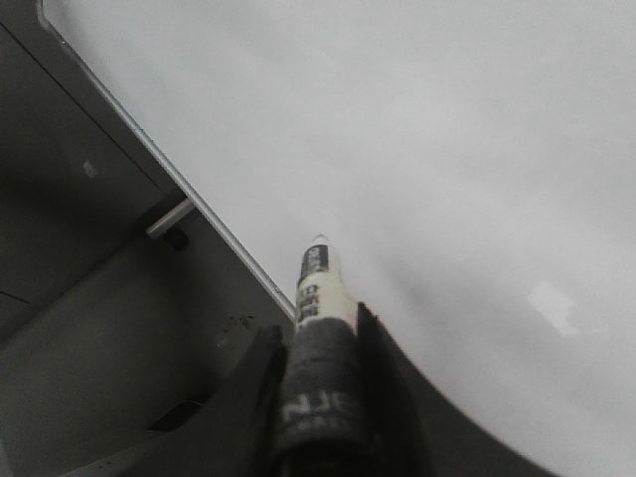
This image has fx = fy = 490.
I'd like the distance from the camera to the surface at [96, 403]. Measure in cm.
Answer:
Approximately 117.8 cm.
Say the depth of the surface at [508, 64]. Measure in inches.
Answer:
Approximately 10.0 in.
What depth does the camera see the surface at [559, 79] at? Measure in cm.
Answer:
Approximately 23.8 cm.
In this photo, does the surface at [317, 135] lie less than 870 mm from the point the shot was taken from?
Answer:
Yep.
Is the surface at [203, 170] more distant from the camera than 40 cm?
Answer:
Yep.
